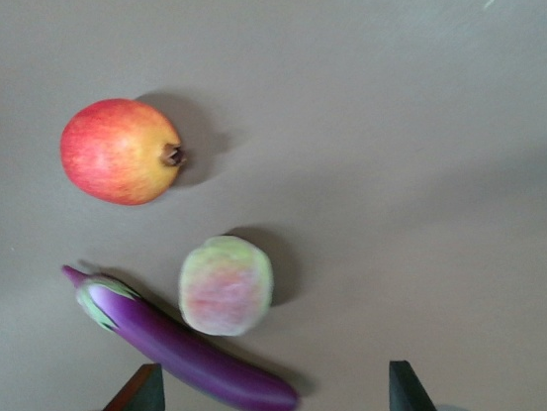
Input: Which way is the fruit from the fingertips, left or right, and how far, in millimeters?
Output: 43 millimeters left
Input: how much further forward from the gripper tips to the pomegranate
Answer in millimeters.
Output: 95 millimeters
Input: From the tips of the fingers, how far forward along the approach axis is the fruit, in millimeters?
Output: 114 millimeters
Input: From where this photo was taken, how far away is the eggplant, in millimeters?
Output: 332 millimeters
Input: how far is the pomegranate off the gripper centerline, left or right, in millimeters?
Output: 106 millimeters left
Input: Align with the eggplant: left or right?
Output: Left
